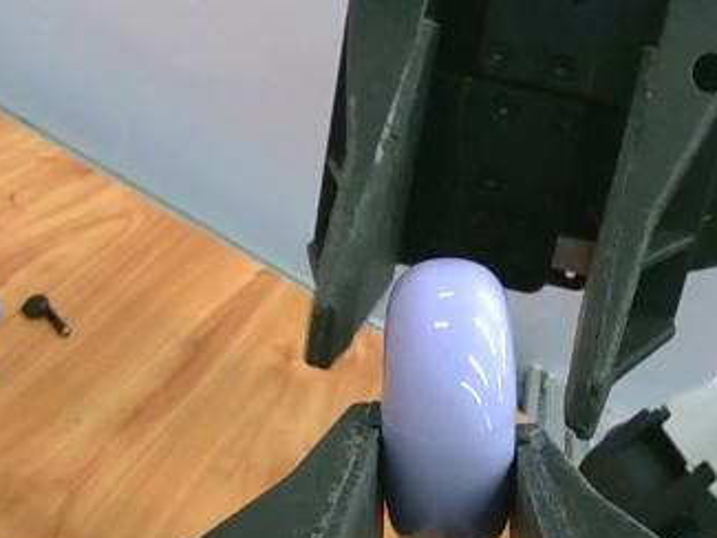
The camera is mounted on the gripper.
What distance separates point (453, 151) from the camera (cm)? 21.2 centimeters
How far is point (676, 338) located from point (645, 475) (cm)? 34.4 centimeters
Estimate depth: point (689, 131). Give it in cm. 16.5 centimeters
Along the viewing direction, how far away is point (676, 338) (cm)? 78.5 centimeters
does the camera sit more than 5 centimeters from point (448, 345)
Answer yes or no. yes
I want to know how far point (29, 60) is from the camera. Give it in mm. 829 millimeters
